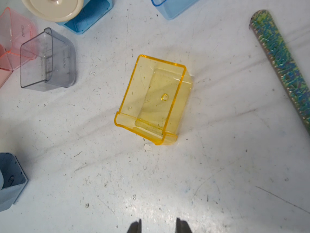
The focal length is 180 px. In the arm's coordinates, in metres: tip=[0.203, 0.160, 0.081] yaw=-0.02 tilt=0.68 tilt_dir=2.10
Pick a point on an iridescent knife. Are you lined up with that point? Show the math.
Iridescent knife: pixel (299, 91)
Going straight down, the gripper lands at: (191, 198)
Gap right in the image ≈ 0.080 m
Gap up in the image ≈ 0.079 m
Image right, in the arm's axes = (cos(yaw), sin(yaw)) = (cos(-0.02), sin(-0.02)) = (1.000, -0.020)
Image up, in the arm's axes = (-sin(yaw), cos(yaw)) = (0.020, 1.000)
Move = gap right * image right + gap up * image up = 0.080 * (1.000, -0.020) + 0.079 * (0.020, 1.000) = (0.082, 0.077) m
New position = tip + move = (0.203, 0.160) + (0.082, 0.077) = (0.285, 0.237) m
Length of the move = sqrt(0.082^2 + 0.077^2) = 0.112 m
Lined up (within 0.02 m)? 0.112 >= 0.02, so no
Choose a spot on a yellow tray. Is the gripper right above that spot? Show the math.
Yellow tray: pixel (153, 99)
Going straight down, the gripper lands at: (191, 198)
Gap right in the image ≈ -0.036 m
Gap up in the image ≈ 0.084 m
Image right, in the arm's axes = (cos(yaw), sin(yaw)) = (cos(-0.02), sin(-0.02)) = (1.000, -0.020)
Image up, in the arm's axes = (-sin(yaw), cos(yaw)) = (0.020, 1.000)
Move = gap right * image right + gap up * image up = -0.036 * (1.000, -0.020) + 0.084 * (0.020, 1.000) = (-0.034, 0.085) m
New position = tip + move = (0.203, 0.160) + (-0.034, 0.085) = (0.169, 0.245) m
Length of the move = sqrt((-0.034)^2 + 0.085^2) = 0.092 m
Lined up (within 0.02 m)? 0.092 >= 0.02, so no
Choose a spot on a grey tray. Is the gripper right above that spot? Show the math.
Grey tray: pixel (49, 60)
Going straight down, the gripper lands at: (191, 198)
Gap right in the image ≈ -0.151 m
Gap up in the image ≈ 0.129 m
Image right, in the arm's axes = (cos(yaw), sin(yaw)) = (cos(-0.02), sin(-0.02)) = (1.000, -0.020)
Image up, in the arm's axes = (-sin(yaw), cos(yaw)) = (0.020, 1.000)
Move = gap right * image right + gap up * image up = -0.151 * (1.000, -0.020) + 0.129 * (0.020, 1.000) = (-0.148, 0.132) m
New position = tip + move = (0.203, 0.160) + (-0.148, 0.132) = (0.055, 0.292) m
Length of the move = sqrt((-0.148)^2 + 0.132^2) = 0.198 m
Lined up (within 0.02 m)? 0.198 >= 0.02, so no
